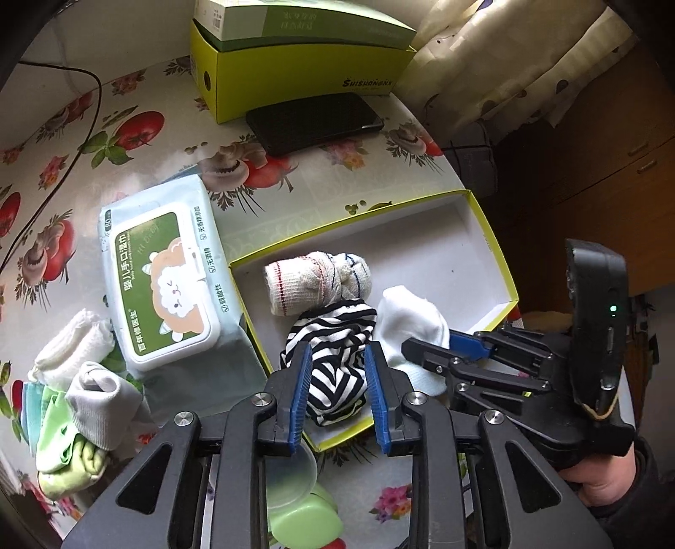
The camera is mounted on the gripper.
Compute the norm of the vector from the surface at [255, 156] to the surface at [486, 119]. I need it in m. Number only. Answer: 0.766
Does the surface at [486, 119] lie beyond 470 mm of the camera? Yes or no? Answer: Yes
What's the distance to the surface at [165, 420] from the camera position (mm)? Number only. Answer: 137
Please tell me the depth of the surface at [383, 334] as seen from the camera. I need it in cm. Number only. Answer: 19.5
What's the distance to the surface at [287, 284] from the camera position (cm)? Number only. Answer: 17.4
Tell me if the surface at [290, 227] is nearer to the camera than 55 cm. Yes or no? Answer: Yes
